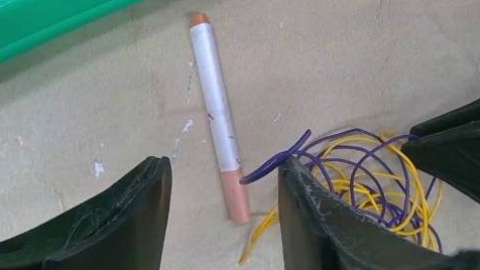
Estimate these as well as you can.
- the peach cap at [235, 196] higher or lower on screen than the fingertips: lower
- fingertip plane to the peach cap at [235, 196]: 4.4cm
